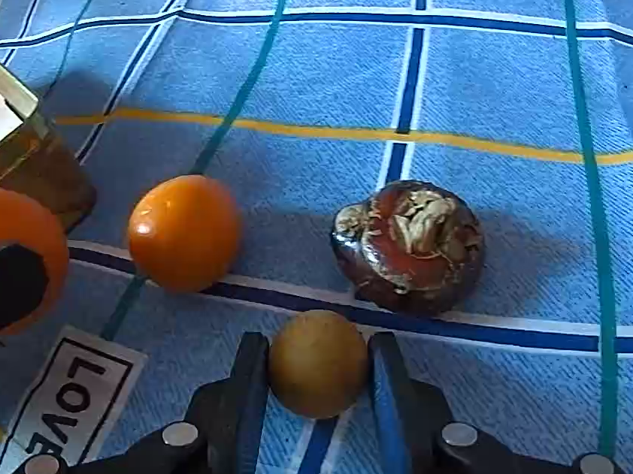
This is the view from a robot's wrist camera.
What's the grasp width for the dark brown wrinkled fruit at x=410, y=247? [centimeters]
About 3.9 cm.
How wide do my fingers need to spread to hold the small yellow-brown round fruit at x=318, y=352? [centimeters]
About 2.5 cm.
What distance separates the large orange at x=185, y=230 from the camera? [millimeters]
About 130 mm.
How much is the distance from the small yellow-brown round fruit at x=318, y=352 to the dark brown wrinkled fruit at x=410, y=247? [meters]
About 0.038 m.
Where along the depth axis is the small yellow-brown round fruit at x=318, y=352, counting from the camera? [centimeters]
About 10.7 cm.
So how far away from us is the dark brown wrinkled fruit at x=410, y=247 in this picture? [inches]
About 4.8 in.
